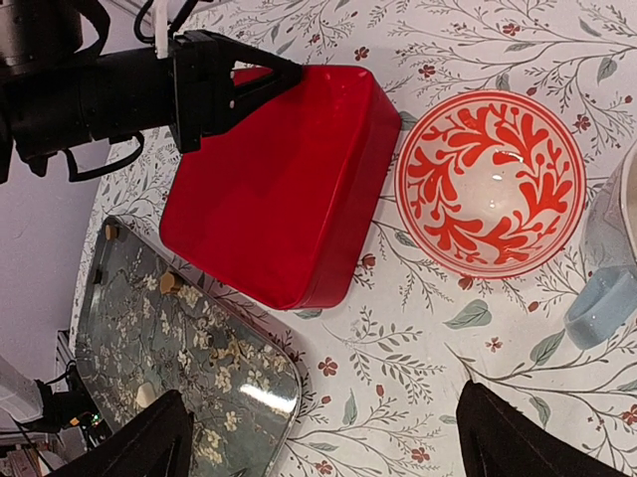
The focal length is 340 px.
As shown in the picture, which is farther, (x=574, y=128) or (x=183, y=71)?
(x=574, y=128)

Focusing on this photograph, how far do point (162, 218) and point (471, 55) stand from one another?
323mm

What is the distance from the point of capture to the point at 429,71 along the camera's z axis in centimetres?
26.2

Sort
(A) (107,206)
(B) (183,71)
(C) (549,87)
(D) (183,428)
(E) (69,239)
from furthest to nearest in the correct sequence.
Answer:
(E) (69,239) > (A) (107,206) > (C) (549,87) > (B) (183,71) > (D) (183,428)

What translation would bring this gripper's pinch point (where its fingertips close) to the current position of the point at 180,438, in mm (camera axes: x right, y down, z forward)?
(-44, 9, -9)

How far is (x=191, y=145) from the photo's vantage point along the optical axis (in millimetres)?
188

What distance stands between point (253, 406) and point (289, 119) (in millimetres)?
257

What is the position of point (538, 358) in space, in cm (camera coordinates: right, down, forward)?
(14.8, 8.2, 18.8)

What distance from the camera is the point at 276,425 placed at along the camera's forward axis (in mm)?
276

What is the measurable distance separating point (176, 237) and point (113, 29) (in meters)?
0.57

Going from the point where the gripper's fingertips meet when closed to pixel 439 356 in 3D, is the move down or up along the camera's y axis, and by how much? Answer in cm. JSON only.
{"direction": "down", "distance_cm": 3.3}

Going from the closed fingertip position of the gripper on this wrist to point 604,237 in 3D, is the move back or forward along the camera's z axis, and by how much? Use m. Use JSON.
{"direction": "forward", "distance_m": 0.028}

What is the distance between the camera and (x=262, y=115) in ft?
0.85

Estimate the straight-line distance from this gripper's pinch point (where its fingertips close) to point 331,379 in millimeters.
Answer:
181

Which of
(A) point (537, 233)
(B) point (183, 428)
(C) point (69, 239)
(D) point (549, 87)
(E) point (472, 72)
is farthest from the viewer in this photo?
(C) point (69, 239)

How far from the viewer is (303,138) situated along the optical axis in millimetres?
235

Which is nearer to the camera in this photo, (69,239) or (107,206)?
(107,206)

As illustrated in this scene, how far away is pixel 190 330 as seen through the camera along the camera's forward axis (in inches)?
13.62

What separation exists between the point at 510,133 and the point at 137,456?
247 mm

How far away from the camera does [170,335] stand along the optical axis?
36.2 cm

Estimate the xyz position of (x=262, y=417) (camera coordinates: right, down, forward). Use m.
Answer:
(-0.054, 0.169, 0.284)

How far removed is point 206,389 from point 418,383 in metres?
0.22

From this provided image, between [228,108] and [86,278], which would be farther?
[86,278]

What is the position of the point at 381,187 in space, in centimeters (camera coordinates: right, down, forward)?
(4.9, -4.0, 26.8)

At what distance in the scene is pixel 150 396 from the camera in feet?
1.18

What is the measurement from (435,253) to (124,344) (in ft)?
1.44

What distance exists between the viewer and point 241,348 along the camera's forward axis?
12.14 inches
